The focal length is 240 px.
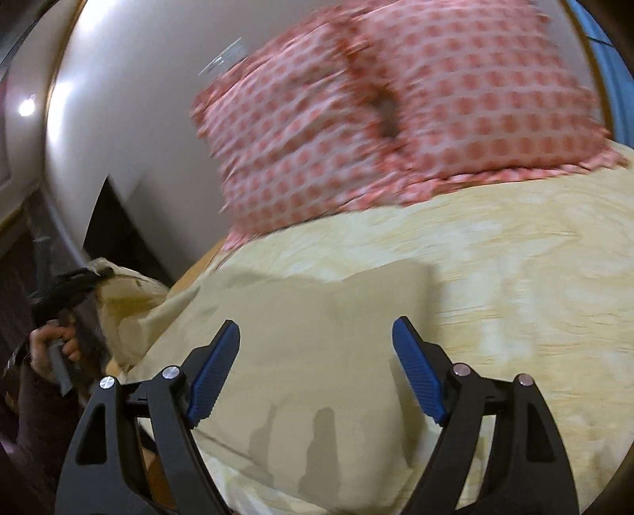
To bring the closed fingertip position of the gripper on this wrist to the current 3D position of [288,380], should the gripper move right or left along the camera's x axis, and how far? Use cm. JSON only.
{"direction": "left", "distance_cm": 2.2}

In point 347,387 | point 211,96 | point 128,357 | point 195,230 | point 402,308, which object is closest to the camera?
point 347,387

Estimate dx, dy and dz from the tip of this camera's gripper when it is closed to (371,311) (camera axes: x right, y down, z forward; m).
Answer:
(0.038, 0.002, 0.043)

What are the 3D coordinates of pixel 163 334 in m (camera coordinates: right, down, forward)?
(-0.286, 0.141, 0.367)

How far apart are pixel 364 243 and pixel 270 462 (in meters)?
0.267

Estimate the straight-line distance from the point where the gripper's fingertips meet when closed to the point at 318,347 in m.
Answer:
0.052

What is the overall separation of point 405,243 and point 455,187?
0.491 feet

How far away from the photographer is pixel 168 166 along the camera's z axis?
2.414ft

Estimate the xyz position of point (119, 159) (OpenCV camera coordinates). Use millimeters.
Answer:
(-931, -467, 785)

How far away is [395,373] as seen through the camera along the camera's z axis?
121mm

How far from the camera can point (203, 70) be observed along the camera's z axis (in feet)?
1.609

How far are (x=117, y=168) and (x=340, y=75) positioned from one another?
1.112 m

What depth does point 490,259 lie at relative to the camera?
0.571ft

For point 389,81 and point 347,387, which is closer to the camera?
point 347,387

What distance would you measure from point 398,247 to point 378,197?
14.2cm

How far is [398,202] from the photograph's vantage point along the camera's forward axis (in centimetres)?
35.7

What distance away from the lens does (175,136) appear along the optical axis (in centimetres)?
65.7

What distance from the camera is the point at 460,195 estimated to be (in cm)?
29.4

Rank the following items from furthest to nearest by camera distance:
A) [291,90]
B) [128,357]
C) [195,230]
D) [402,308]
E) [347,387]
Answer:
[195,230]
[291,90]
[128,357]
[402,308]
[347,387]

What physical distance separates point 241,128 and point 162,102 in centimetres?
46.9

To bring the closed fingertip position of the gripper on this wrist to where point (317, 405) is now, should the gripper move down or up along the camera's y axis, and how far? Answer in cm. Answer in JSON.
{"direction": "down", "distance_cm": 5.1}

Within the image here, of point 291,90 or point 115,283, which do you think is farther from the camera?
point 291,90

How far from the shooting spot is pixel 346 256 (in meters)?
0.304

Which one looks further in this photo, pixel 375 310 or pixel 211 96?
pixel 211 96

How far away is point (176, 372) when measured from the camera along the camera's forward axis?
0.215 ft

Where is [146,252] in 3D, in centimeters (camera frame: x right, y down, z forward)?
(-68.1, -2.2, 79.5)

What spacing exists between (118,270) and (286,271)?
336 mm
